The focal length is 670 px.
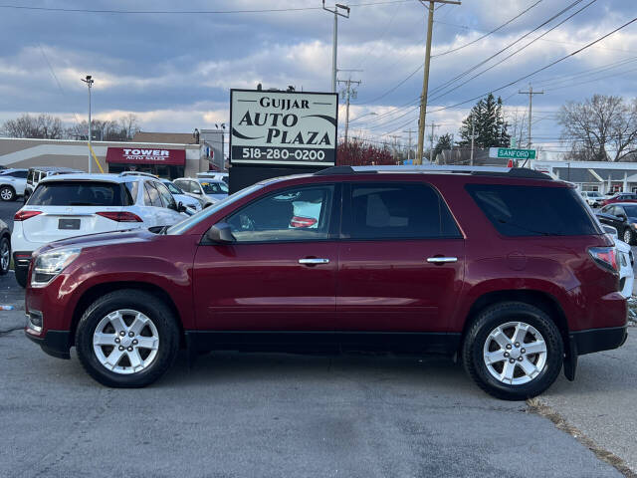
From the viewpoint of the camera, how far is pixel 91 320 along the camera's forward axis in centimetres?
545

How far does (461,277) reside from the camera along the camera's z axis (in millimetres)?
5488

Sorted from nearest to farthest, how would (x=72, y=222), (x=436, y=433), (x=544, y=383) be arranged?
(x=436, y=433) → (x=544, y=383) → (x=72, y=222)

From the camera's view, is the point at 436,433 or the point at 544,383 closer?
the point at 436,433

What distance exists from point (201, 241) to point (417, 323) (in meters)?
1.91

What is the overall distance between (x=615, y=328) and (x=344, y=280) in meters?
2.34

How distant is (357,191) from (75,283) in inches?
96.9

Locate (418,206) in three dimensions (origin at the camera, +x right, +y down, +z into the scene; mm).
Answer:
(854, -276, 5707)

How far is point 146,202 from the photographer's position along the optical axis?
32.3 feet

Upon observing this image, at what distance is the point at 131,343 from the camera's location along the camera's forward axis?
18.1 feet

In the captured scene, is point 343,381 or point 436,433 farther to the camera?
point 343,381

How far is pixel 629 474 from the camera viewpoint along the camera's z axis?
4.02m

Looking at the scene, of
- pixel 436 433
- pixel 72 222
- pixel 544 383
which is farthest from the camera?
pixel 72 222

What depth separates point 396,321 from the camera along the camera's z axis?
5.50 m

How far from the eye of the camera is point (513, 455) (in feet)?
14.1

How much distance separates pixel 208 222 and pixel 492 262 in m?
2.38

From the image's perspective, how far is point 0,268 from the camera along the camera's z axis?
452 inches

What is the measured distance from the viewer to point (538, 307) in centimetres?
567

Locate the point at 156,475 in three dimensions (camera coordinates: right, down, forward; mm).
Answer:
(-939, 1373, 3883)

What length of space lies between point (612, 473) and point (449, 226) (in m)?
2.30

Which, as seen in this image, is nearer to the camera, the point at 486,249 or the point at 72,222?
the point at 486,249

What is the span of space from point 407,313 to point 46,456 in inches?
113

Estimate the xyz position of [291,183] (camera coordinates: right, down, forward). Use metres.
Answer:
(-0.23, -0.47, 5.73)
